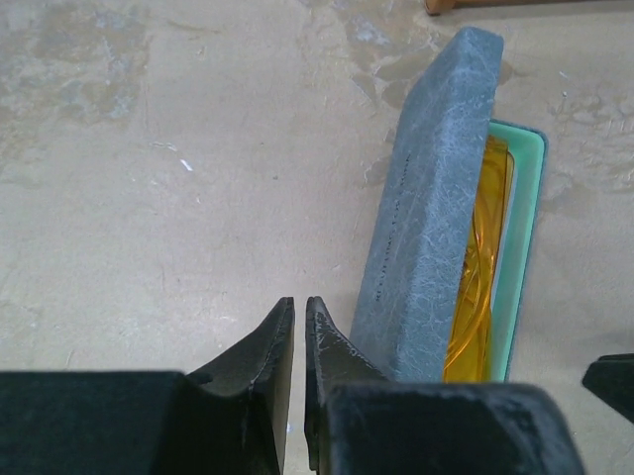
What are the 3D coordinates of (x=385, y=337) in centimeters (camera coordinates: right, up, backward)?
(2.3, -3.6, -14.1)

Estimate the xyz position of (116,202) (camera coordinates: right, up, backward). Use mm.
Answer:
(-121, 23, -224)

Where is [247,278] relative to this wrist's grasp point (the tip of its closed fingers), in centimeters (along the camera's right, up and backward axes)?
(-3.4, 0.4, -6.8)

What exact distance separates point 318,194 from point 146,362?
134mm

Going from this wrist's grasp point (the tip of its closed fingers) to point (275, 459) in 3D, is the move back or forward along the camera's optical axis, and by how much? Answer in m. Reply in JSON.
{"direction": "back", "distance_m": 0.073}

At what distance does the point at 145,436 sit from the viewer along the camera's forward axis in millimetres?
31

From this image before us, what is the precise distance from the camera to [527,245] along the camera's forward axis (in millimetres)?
201

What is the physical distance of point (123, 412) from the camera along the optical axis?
0.105 ft

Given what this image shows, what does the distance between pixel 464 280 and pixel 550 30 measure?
0.560 ft

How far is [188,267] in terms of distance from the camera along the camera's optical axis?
0.218 meters

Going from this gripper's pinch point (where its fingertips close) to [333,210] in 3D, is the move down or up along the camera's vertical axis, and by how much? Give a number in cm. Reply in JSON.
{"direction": "up", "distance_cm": 4.2}

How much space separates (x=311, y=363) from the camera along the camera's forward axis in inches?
3.39

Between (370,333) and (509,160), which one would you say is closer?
(370,333)

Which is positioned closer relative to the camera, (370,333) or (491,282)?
(370,333)

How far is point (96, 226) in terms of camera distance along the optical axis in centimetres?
22.2

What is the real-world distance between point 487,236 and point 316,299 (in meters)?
0.119

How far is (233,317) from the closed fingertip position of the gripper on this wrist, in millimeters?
79

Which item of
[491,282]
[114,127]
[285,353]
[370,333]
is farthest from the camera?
[114,127]

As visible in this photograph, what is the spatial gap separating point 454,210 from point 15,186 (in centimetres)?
24.7

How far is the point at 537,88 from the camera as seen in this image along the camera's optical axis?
0.232 metres

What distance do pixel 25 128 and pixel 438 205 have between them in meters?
0.249

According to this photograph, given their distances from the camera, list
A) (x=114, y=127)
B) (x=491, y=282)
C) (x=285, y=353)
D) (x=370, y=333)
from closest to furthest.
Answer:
1. (x=285, y=353)
2. (x=370, y=333)
3. (x=491, y=282)
4. (x=114, y=127)

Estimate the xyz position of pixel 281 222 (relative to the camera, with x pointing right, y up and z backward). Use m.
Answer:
(-0.023, 0.011, -0.221)

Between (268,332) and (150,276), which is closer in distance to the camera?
(268,332)

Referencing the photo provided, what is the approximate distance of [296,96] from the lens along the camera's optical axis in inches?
9.18

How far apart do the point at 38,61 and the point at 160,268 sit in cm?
15.6

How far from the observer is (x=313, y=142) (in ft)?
0.750
